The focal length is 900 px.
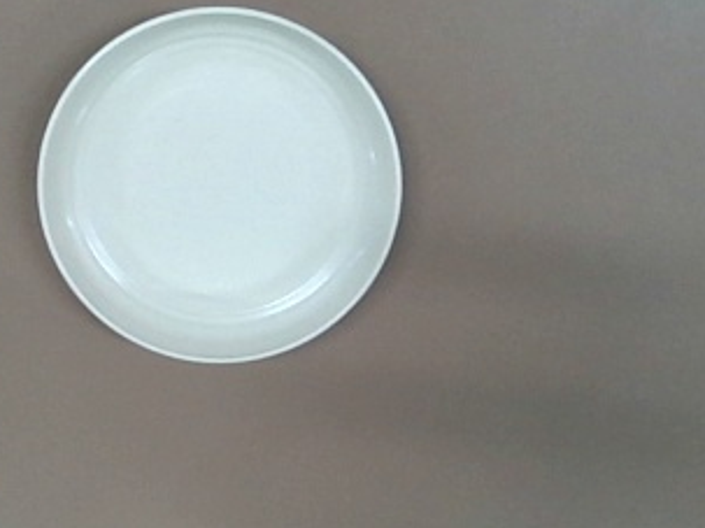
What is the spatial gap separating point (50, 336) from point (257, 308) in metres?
0.127

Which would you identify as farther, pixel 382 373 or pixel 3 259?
pixel 382 373

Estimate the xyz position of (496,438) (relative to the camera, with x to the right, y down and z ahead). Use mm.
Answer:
(88, 109, 577)

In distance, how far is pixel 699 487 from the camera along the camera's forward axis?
0.604 meters

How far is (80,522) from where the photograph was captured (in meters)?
0.563

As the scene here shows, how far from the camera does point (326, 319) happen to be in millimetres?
519

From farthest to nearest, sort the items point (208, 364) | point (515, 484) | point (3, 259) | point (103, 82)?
point (515, 484), point (208, 364), point (3, 259), point (103, 82)

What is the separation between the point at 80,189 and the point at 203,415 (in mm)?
160

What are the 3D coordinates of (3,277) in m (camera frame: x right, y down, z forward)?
(-0.206, 0.008, 0.510)

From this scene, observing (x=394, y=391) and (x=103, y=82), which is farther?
(x=394, y=391)

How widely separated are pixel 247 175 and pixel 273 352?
10.3 cm

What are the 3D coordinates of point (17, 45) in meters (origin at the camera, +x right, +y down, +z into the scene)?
(-0.182, -0.119, 0.472)

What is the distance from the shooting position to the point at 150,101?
19.06 inches

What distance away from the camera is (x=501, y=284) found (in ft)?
1.795

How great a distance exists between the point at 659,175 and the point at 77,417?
372 mm

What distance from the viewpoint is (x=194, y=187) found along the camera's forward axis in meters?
0.503

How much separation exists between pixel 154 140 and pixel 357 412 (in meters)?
0.207

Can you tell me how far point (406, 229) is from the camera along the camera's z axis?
53.0 cm

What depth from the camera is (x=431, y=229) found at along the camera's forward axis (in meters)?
0.532

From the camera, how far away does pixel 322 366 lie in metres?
0.549

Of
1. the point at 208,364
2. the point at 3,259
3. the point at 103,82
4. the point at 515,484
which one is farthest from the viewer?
the point at 515,484

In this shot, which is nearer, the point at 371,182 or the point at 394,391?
the point at 371,182

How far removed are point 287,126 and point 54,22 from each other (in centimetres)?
13.8
